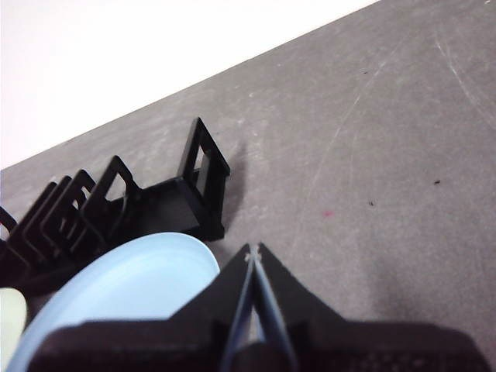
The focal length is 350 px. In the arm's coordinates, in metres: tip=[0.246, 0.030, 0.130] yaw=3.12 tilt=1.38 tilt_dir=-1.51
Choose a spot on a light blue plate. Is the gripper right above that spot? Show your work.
Light blue plate: pixel (150, 275)
Where the gripper would land: below the image
Gap right in the image ~ -0.147 m
Gap up in the image ~ 0.129 m
Image right, in the arm's axes = (cos(yaw), sin(yaw)) = (cos(3.12), sin(3.12)) = (-1.000, 0.022)
Image up, in the arm's axes = (-sin(yaw), cos(yaw)) = (-0.022, -1.000)
Move = gap right * image right + gap up * image up = -0.147 * (-1.000, 0.022) + 0.129 * (-0.022, -1.000) = (0.144, -0.132) m
New position = tip + move = (0.246, 0.030) + (0.144, -0.132) = (0.390, -0.102) m
Length of the move = sqrt(0.144**2 + (-0.132)**2) = 0.195 m
Lined up (within 0.02 m)? 0.195 >= 0.02, so no
